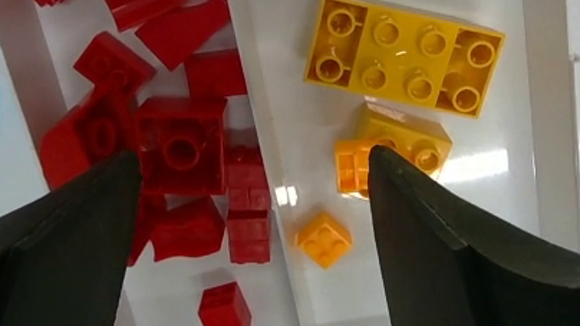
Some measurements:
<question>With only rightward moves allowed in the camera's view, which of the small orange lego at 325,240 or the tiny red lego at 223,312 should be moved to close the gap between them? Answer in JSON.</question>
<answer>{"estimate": "the tiny red lego"}</answer>
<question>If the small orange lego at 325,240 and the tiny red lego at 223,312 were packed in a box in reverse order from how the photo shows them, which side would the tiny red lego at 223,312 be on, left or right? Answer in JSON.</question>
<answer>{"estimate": "right"}</answer>
